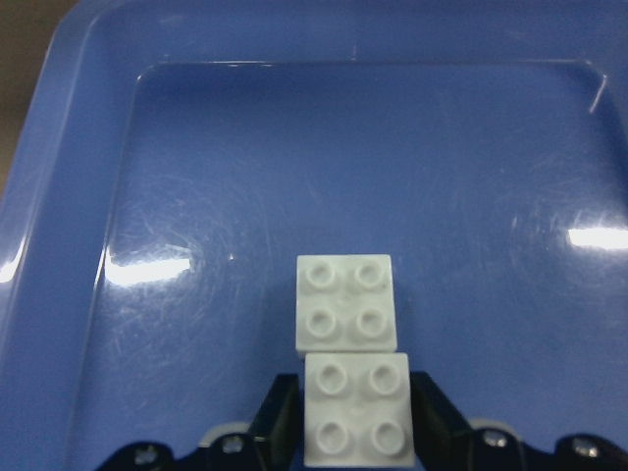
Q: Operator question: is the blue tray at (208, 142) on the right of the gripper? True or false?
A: False.
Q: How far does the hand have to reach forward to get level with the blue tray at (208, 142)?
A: Roughly 48 millimeters ahead of the tips.
